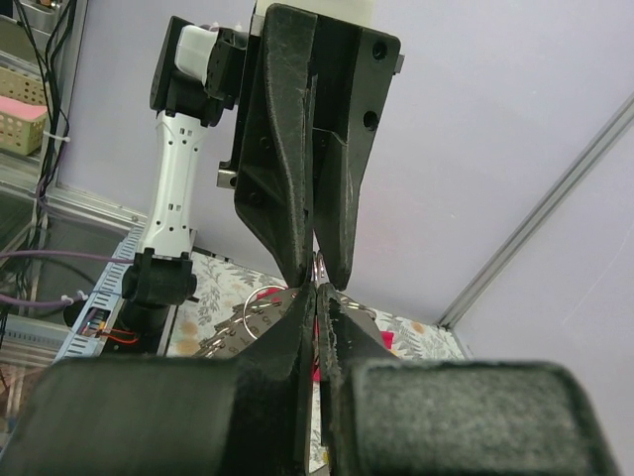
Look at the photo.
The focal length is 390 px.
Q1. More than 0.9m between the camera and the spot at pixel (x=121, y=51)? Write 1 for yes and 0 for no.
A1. 0

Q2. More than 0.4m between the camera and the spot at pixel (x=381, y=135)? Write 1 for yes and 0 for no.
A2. 1

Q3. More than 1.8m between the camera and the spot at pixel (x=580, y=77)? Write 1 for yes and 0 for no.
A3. 0

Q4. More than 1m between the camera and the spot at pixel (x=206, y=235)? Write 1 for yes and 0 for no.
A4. 0

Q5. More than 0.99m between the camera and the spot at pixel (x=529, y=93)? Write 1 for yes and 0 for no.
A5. 0

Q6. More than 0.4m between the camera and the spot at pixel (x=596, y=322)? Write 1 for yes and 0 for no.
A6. 1

